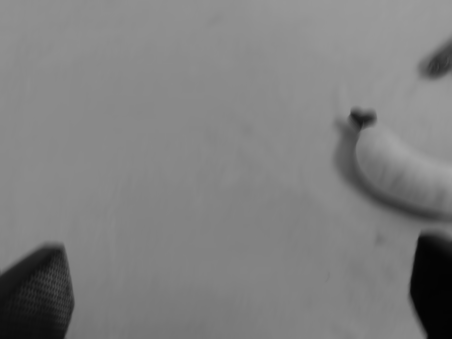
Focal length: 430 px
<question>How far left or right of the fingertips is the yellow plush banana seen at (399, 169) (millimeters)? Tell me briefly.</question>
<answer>I'd say 155 mm to the right.</answer>
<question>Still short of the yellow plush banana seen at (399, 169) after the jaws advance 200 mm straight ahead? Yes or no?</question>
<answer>Yes.</answer>
